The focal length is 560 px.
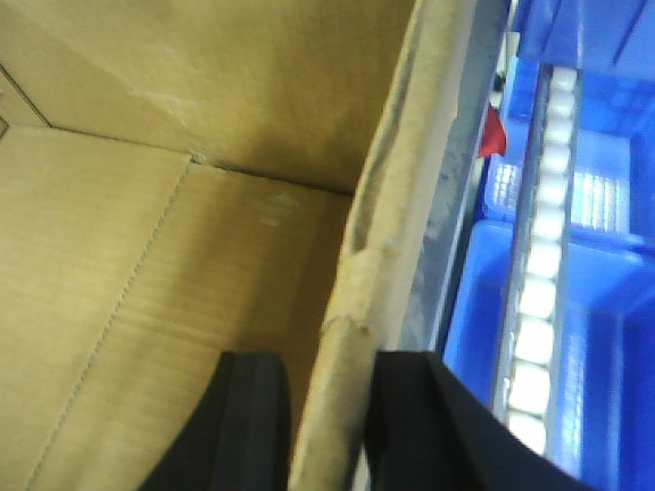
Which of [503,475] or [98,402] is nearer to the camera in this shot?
[503,475]

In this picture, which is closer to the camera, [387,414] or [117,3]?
[387,414]

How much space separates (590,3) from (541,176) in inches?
5.79

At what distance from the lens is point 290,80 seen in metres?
0.27

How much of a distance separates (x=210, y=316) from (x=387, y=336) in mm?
214

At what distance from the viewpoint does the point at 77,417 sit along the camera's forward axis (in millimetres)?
292

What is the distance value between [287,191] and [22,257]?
6.47 inches

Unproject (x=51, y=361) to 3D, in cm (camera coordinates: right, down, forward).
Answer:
(-15.0, 6.3, 30.7)

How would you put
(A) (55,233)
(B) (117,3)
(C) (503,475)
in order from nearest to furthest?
(C) (503,475), (B) (117,3), (A) (55,233)

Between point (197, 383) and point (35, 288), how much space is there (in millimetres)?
119

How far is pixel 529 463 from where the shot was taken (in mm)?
75

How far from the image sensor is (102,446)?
284 mm

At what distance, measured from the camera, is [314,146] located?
1.012 feet

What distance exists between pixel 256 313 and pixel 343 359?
21.0 cm

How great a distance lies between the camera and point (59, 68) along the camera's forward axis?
31.8 cm

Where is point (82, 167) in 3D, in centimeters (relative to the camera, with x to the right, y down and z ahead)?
(-16.1, -5.1, 36.9)

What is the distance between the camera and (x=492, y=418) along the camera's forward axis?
0.09 m

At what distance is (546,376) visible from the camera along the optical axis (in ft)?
1.26

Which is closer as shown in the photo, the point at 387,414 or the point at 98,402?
the point at 387,414

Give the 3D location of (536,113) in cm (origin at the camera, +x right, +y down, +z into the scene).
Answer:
(19.5, -12.4, 52.9)

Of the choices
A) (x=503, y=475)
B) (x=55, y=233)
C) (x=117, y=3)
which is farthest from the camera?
(x=55, y=233)

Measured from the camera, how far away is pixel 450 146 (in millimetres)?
398

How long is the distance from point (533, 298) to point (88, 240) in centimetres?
30.9
